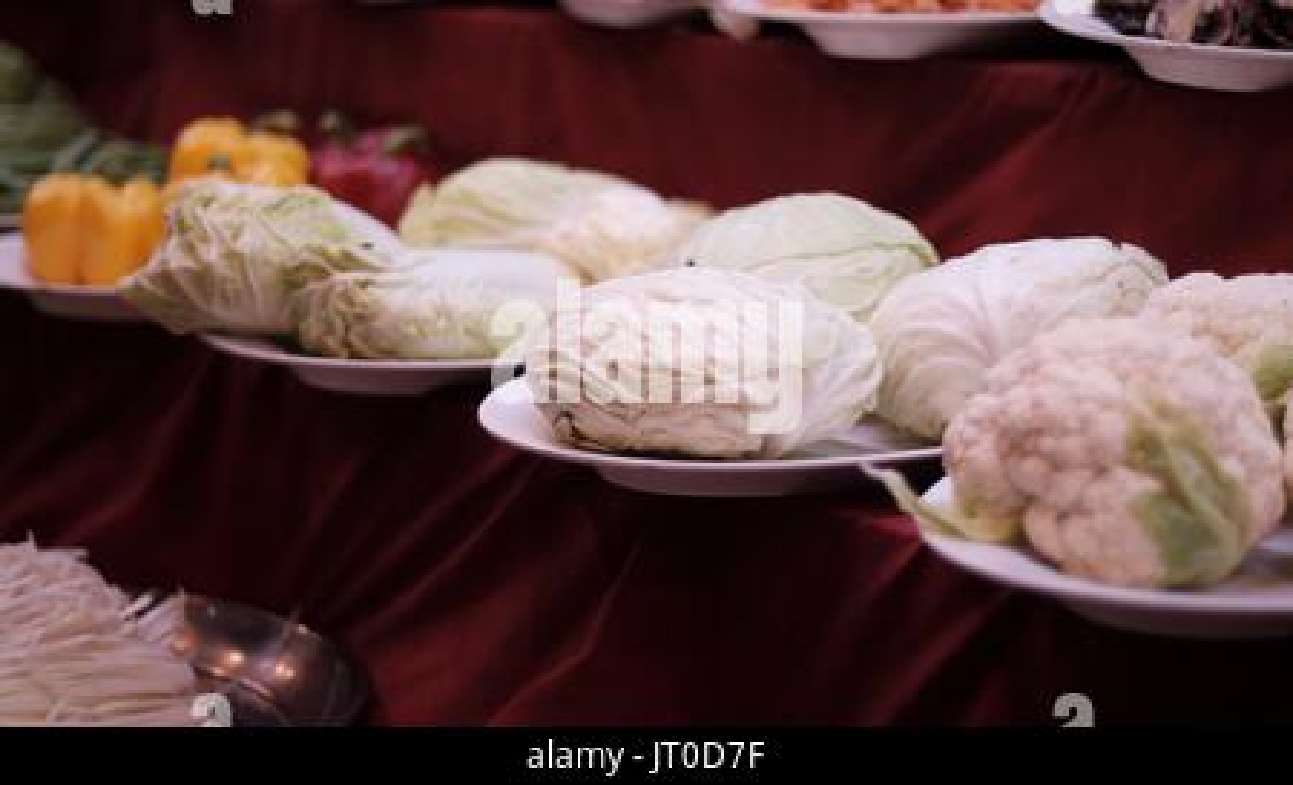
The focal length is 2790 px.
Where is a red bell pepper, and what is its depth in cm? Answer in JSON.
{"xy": [372, 165], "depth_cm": 219.0}
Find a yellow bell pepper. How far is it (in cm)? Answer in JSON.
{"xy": [90, 228], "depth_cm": 204.0}
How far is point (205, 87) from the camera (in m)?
2.512
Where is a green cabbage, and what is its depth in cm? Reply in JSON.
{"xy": [995, 317], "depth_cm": 148.9}
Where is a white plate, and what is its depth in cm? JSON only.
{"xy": [699, 473], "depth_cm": 148.2}
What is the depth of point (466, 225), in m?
2.006
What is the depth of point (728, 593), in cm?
158.2
